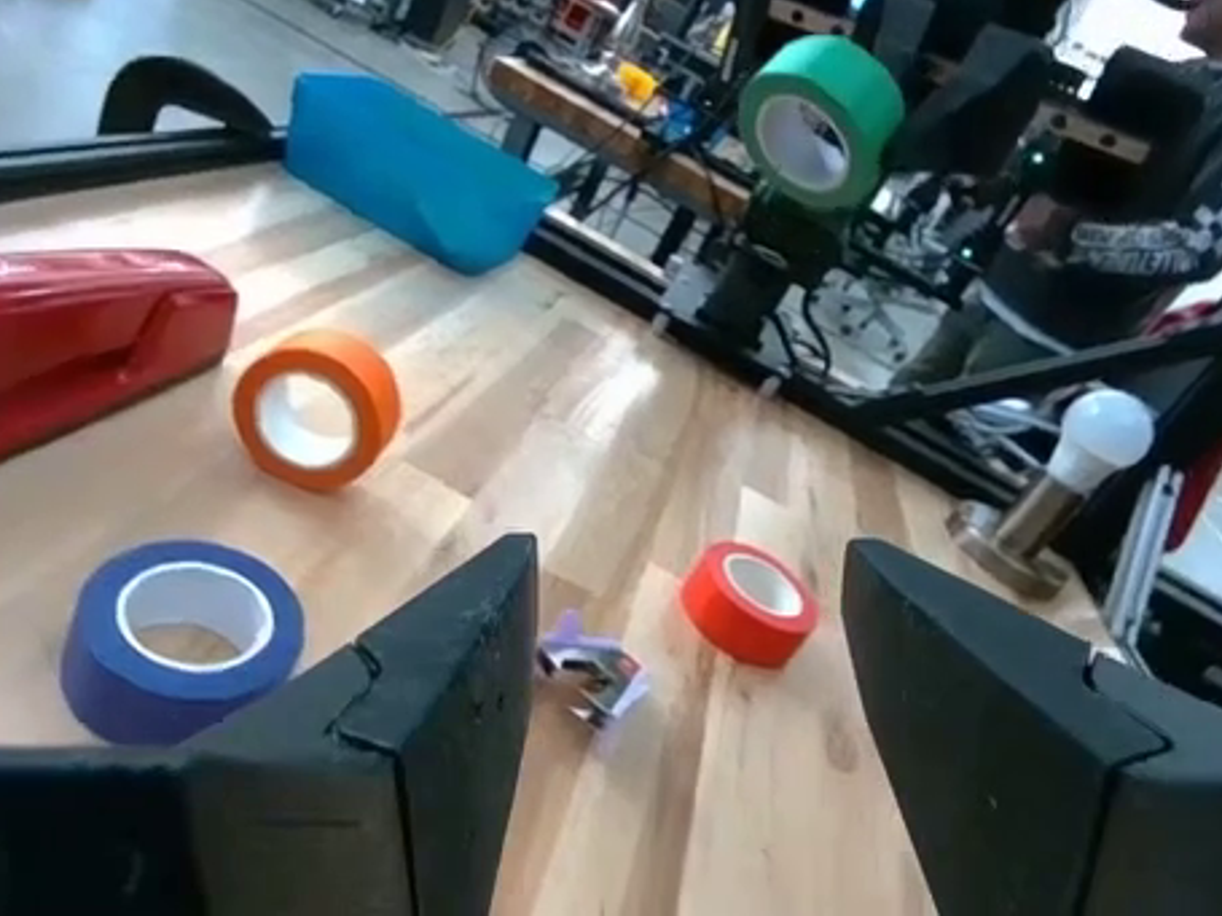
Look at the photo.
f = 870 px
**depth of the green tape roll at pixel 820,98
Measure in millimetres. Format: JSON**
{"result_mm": 310}

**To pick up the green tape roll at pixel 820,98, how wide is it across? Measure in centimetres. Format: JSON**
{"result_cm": 5.9}

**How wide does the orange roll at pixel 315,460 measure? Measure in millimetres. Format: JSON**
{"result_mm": 68}

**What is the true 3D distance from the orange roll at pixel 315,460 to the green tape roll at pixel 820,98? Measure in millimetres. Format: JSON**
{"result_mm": 242}

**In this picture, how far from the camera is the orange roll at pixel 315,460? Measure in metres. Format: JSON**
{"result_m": 0.359}

